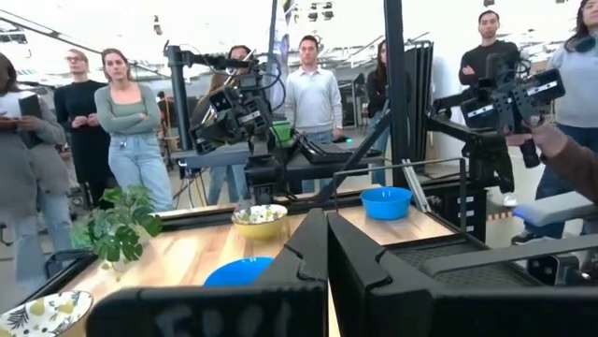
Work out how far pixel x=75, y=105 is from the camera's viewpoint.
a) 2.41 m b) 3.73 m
a)
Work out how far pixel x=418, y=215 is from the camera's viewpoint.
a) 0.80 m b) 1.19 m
a)
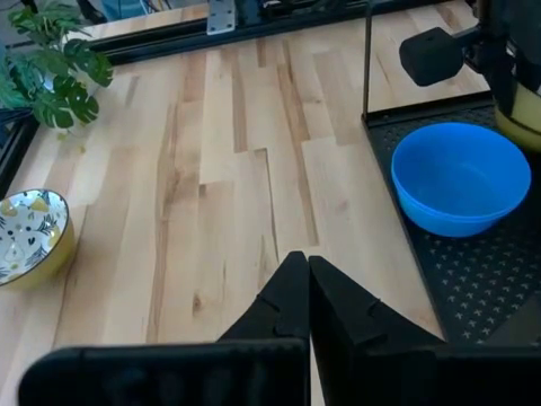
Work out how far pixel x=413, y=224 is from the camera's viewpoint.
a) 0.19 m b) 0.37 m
b)
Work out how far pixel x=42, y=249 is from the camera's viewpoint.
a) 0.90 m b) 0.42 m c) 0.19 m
b)
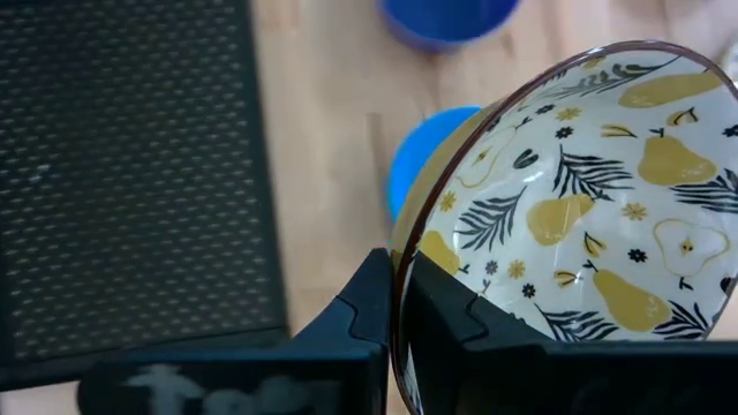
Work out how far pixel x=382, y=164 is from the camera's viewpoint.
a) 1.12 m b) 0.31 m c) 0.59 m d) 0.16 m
b)
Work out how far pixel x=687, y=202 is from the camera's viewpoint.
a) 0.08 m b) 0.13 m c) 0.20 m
b)
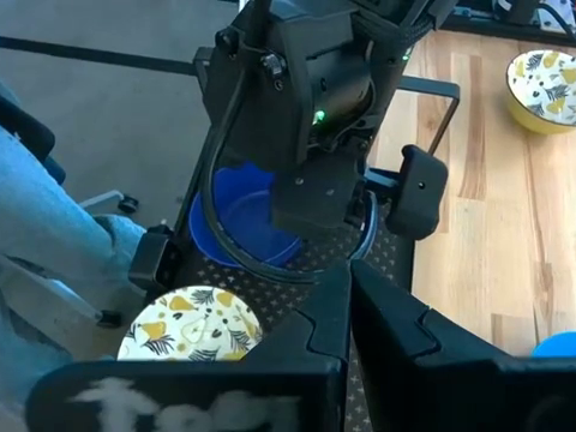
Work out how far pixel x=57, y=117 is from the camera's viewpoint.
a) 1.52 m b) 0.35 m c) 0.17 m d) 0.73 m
a)
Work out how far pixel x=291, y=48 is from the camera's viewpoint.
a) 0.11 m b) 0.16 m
b)
